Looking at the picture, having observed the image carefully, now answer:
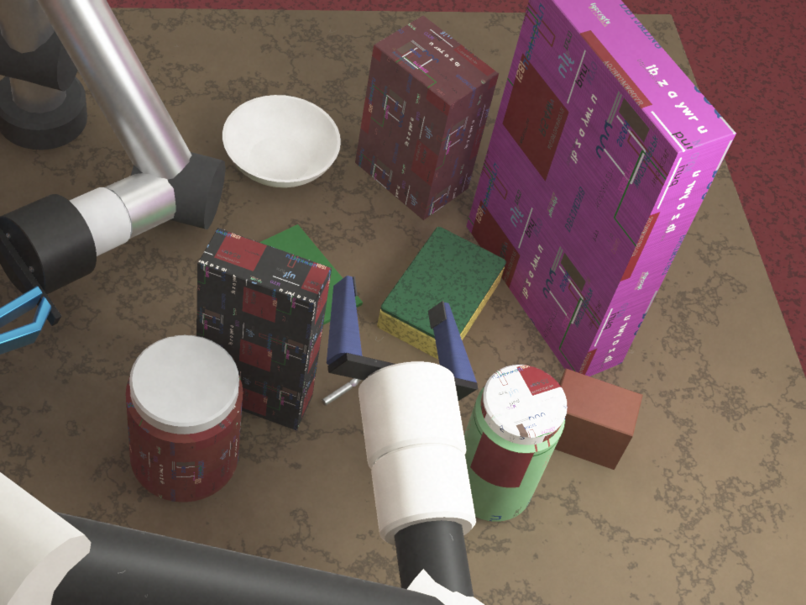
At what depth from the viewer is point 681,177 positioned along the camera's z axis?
0.940 meters

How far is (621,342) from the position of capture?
113.1 centimetres

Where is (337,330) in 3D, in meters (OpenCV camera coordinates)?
(-0.046, 0.020, 0.903)

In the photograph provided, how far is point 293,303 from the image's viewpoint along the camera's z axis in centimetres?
94.5

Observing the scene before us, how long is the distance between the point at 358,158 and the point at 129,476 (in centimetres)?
39.8

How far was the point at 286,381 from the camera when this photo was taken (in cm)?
102.9

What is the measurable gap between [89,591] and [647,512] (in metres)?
0.590

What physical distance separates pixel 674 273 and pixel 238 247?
1.567ft

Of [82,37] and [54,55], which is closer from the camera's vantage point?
[82,37]

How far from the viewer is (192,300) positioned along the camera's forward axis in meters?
1.147

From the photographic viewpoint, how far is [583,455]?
1101 mm

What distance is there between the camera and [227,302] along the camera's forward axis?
972mm

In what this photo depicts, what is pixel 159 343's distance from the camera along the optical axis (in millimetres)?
974

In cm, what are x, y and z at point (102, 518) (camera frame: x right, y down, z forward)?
(-23.6, 16.9, 101.4)

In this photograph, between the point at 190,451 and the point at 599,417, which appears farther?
the point at 599,417

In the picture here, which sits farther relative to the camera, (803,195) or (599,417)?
(803,195)

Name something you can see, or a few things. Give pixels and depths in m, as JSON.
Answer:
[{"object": "jar", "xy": [512, 439], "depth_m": 0.954}, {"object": "bowl", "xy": [281, 140], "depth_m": 1.268}]

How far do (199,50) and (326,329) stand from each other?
36.6 cm
